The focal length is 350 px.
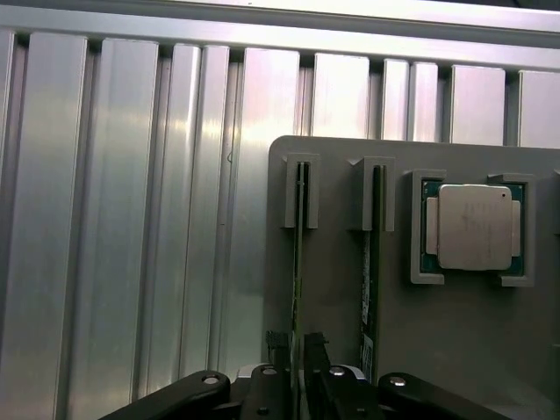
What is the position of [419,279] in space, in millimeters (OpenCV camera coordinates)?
(70, 35, 172)

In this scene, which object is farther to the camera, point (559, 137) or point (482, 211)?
point (559, 137)

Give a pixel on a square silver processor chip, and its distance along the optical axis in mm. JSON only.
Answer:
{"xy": [472, 228], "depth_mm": 172}

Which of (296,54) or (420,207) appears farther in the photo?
(296,54)

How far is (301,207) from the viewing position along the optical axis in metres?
0.161

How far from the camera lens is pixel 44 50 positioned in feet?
0.623

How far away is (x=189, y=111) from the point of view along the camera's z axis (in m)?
0.192

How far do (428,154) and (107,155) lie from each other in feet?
0.577

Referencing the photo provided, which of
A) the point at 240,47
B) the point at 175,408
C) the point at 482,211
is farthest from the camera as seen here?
the point at 240,47

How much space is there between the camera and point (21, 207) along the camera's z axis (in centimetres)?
18.5

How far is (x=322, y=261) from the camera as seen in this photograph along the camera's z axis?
18.1cm

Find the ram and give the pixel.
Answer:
[298,254]

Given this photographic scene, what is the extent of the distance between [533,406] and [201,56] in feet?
0.864

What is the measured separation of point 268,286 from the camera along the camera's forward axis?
18.3 cm

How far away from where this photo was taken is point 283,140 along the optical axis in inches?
7.36

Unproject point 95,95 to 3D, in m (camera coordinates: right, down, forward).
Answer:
(-0.103, -0.064, 0.191)

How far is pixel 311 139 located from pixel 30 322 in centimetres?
18.1

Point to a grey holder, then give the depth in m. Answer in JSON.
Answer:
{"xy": [337, 290], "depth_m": 0.180}

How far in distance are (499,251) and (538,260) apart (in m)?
0.034

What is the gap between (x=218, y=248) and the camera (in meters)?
0.189
